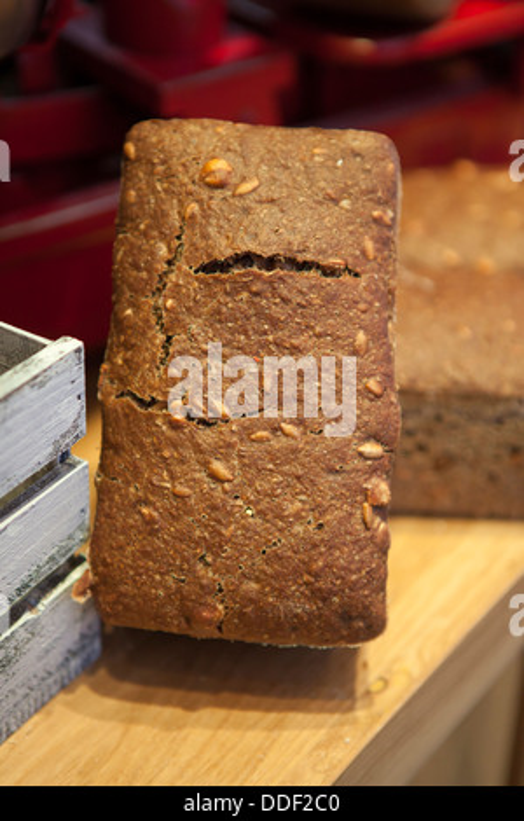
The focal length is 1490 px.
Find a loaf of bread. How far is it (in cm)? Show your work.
Location: (259, 304)
Opposite edges: (243, 640), (259, 126)
Apparent size = √((259 - 243)² + (640 - 126)²) = 514 px
True size ≈ 19.0 cm
Depth = focal length · true size / apparent size = 1490 · 19.0 / 514 = 55.1 cm
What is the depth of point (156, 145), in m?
0.56
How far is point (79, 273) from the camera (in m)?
0.70
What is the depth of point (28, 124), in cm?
69.4
